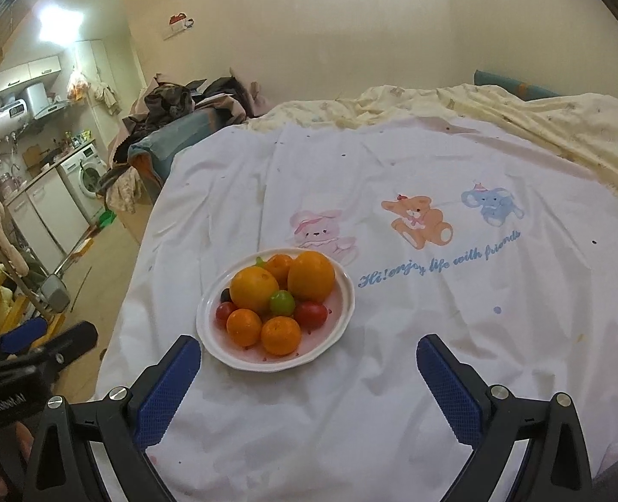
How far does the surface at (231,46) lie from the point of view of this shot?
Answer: 121.1 centimeters.
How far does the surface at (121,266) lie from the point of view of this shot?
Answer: 136.9 centimeters.
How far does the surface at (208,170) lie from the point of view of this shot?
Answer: 62.4 centimeters.
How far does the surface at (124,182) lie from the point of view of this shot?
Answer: 72.6 centimeters.
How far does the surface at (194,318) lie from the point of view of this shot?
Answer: 32.2 centimeters.
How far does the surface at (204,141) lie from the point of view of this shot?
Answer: 69.2 centimeters.
